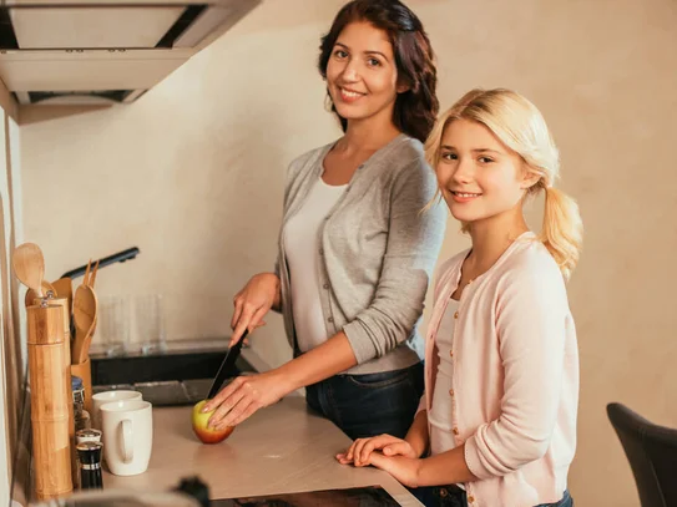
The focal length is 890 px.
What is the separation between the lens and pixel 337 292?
1688 mm

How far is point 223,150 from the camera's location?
2371mm

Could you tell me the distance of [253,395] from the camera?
148 cm

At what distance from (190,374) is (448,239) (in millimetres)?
845

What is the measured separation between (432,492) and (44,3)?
3.25 feet

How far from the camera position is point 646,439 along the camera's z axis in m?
1.72

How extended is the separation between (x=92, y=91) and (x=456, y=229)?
3.52ft

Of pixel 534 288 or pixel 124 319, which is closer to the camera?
pixel 534 288

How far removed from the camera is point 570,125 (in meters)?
2.58

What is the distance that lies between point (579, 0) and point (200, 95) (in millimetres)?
1116

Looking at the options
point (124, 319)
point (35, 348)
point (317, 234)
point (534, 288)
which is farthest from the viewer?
point (124, 319)

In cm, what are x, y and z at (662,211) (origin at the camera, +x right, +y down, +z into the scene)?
(96, -13, 264)

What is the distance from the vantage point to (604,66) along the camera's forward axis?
8.44 ft

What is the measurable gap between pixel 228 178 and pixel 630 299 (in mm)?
1239

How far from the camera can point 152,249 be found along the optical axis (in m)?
2.35

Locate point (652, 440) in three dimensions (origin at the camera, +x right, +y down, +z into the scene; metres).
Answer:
(0.60, 0.36, 1.70)

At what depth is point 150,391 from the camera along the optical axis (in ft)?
6.22

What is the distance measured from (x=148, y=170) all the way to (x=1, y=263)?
114 cm

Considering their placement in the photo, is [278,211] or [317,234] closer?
[317,234]

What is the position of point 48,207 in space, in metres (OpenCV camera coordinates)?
(-0.74, -0.12, 2.26)

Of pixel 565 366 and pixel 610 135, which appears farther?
pixel 610 135

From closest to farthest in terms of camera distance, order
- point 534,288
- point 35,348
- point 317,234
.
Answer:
point 35,348
point 534,288
point 317,234

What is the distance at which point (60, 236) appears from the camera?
7.46 feet
